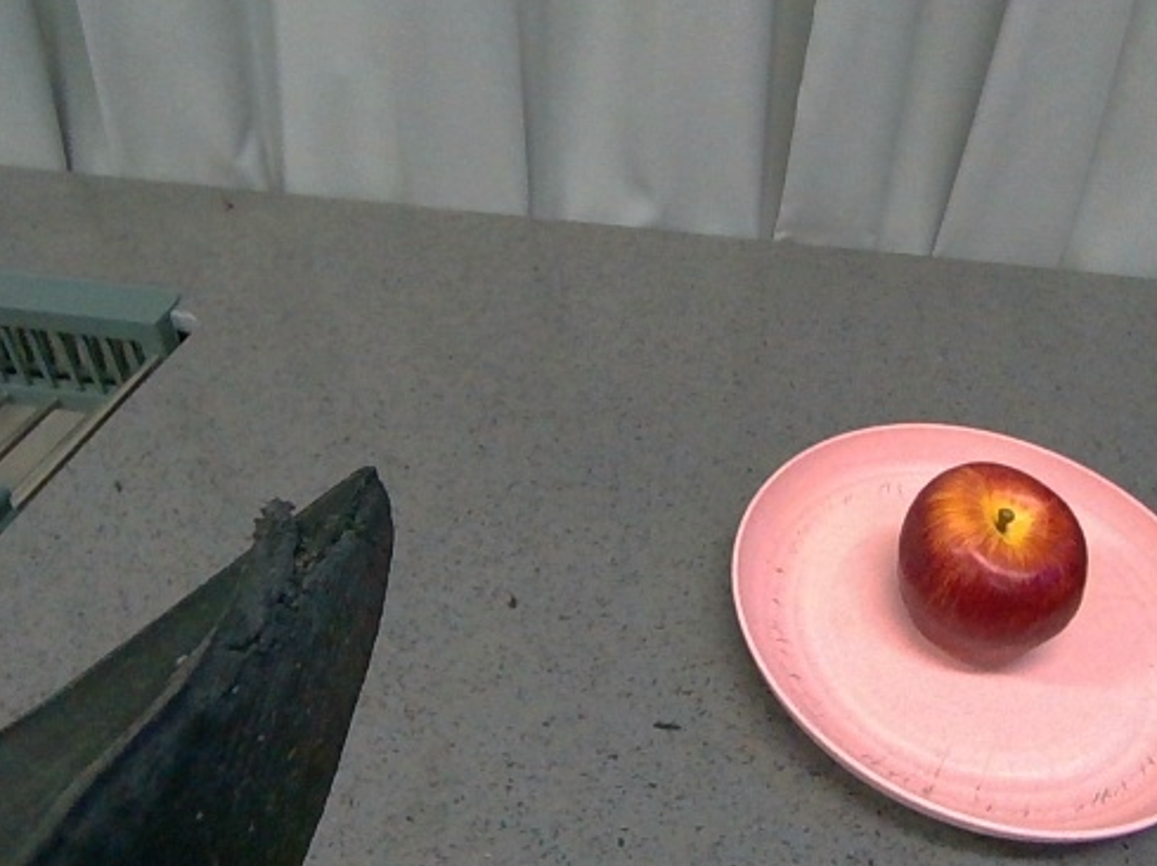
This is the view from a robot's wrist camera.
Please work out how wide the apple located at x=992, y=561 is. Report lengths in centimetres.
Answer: Approx. 7.8 centimetres
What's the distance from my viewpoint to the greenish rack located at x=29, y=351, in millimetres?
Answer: Approx. 651 millimetres
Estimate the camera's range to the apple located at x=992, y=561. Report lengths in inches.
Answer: Approx. 15.0 inches
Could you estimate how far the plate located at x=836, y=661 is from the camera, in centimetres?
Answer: Approx. 41.3 centimetres
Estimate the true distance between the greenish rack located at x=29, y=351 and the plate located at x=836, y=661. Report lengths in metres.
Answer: Approx. 0.590 metres
